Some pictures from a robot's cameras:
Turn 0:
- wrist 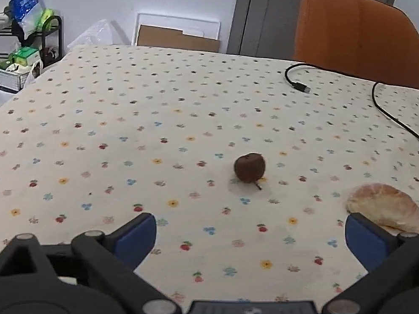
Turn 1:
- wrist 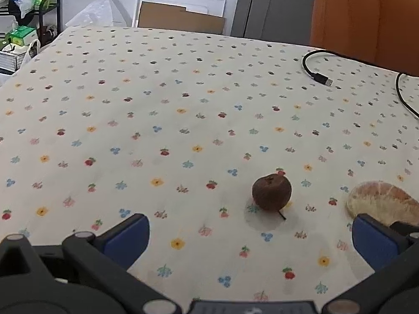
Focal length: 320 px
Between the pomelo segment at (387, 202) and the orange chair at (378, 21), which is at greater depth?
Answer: The orange chair.
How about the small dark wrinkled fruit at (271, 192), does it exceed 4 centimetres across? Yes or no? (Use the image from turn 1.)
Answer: No.
